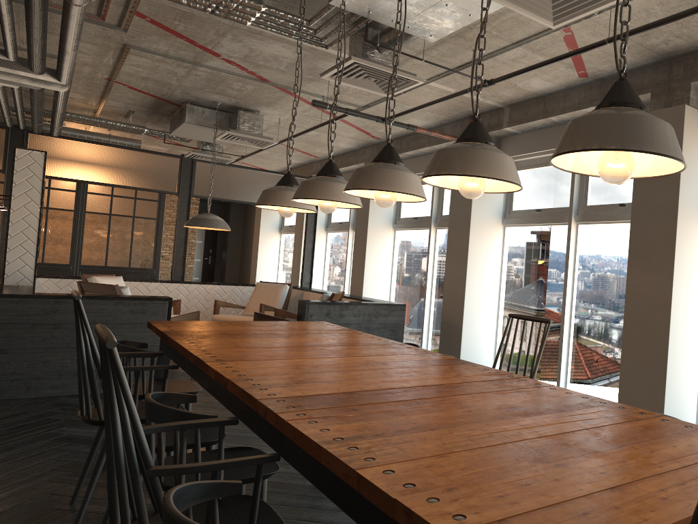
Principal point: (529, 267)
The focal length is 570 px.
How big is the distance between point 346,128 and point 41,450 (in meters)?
5.34

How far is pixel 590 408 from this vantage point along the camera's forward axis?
80.1 inches

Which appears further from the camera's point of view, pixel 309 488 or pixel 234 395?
pixel 309 488

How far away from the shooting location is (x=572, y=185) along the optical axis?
592cm

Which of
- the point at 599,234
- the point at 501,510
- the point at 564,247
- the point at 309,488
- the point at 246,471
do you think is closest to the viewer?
the point at 501,510

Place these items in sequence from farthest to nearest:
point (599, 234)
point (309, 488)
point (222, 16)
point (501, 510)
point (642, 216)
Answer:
1. point (599, 234)
2. point (642, 216)
3. point (222, 16)
4. point (309, 488)
5. point (501, 510)

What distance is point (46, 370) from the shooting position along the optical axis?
457 centimetres

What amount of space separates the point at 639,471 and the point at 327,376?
4.61 feet

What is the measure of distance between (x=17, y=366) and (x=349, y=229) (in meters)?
5.91

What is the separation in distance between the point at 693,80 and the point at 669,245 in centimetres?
132

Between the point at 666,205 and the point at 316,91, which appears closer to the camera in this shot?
the point at 666,205

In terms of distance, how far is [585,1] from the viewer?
2989 mm

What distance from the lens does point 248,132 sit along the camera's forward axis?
7.10 m

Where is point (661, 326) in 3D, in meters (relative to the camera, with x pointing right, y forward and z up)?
(1.04, 4.44, -0.46)

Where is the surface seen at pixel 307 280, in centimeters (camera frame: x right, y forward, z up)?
(-393, 1006, -22)

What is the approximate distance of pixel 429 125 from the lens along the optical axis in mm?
7326

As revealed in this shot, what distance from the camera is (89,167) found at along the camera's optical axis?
8023 mm

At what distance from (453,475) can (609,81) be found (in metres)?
4.55

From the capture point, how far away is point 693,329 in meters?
4.60

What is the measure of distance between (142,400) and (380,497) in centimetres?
262

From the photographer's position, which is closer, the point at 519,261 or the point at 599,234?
the point at 599,234

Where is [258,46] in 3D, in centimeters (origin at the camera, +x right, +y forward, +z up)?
(-239, 500, 195)

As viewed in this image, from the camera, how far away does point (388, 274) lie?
29.3 feet
